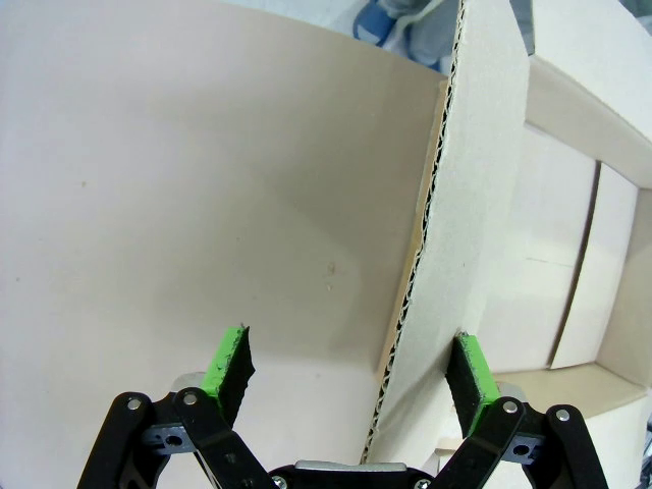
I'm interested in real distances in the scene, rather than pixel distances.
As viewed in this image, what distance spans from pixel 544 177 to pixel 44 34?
45.0 centimetres

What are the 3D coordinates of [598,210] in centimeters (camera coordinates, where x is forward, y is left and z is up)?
(34.0, -31.0, 4.5)

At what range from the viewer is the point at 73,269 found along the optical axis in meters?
0.226

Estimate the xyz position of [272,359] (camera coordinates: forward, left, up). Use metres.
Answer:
(0.281, 0.043, -0.086)

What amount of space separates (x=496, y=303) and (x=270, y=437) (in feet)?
0.796

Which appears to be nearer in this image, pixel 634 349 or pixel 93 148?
pixel 93 148

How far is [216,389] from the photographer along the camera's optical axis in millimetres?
100

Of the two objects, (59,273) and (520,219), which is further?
(520,219)

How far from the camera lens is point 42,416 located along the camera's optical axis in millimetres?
236

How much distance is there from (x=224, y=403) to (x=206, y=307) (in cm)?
16.7

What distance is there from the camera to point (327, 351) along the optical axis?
0.293 metres

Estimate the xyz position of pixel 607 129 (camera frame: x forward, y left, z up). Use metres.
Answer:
(0.228, -0.229, 0.098)

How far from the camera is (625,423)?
0.918 ft

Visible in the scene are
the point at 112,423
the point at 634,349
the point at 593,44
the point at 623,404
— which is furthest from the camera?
the point at 634,349

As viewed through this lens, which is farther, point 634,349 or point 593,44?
point 634,349

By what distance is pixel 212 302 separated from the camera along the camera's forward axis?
0.852 feet

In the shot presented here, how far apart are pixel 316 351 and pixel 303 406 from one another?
0.055m

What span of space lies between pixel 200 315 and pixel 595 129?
1.152ft

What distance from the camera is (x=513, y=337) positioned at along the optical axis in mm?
341

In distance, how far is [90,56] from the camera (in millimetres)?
198

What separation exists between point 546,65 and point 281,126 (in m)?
0.179

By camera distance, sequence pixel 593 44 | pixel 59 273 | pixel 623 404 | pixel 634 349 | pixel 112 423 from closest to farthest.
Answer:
1. pixel 112 423
2. pixel 593 44
3. pixel 59 273
4. pixel 623 404
5. pixel 634 349

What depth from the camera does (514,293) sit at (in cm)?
32.8
